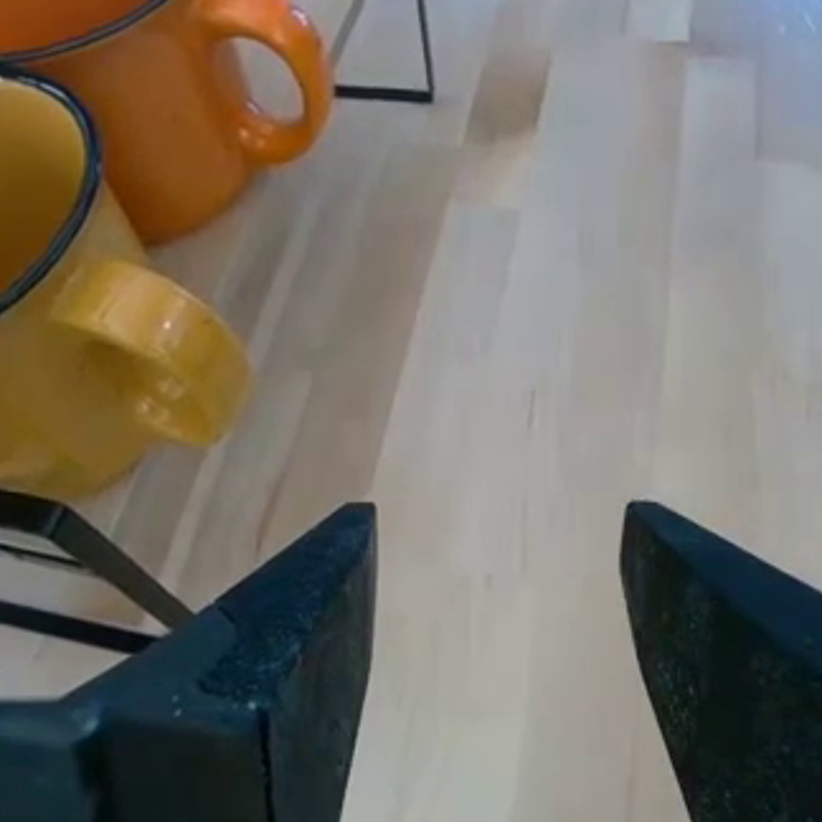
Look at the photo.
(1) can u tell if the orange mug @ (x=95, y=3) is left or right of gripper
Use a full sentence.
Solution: To bring the tool in line with the orange mug @ (x=95, y=3), nudge it left.
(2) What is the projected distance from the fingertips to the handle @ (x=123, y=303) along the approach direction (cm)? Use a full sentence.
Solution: The along-axis distance from the fingertips to the handle @ (x=123, y=303) works out to 10.5 centimeters.
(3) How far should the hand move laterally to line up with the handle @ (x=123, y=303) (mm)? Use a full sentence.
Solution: The side offset from the fingertips to the handle @ (x=123, y=303) works out to 85 millimeters to the left.
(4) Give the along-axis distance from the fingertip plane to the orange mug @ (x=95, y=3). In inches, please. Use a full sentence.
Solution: Ignoring sideways offset, the orange mug @ (x=95, y=3) is ahead of the fingertips along the gripper's axis by 9.8 inches.
